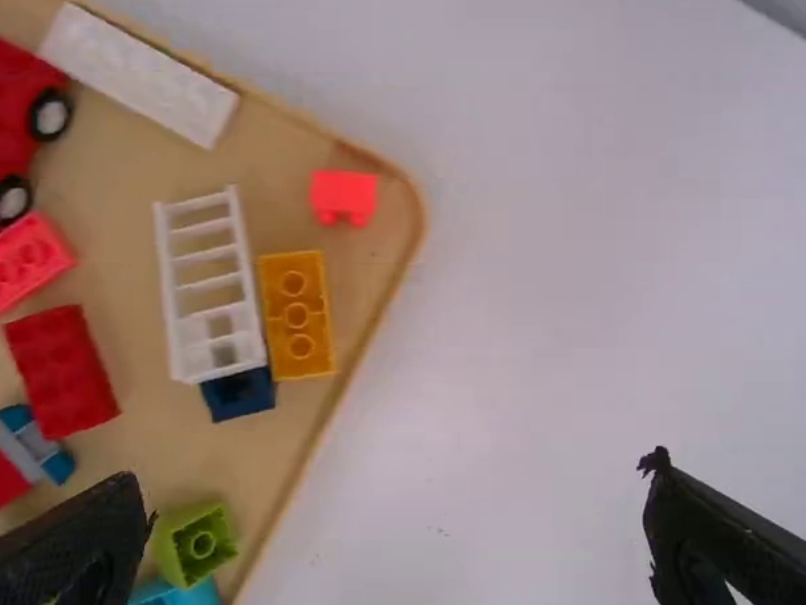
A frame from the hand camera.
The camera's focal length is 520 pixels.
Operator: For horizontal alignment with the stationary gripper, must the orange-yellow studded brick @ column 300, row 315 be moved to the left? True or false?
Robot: false
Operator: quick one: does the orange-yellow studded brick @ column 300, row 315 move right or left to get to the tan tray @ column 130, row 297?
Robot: left
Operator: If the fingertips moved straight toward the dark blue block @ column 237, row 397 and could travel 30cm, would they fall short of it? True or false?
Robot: false
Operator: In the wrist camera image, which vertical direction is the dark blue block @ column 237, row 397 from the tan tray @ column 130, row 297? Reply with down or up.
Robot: down
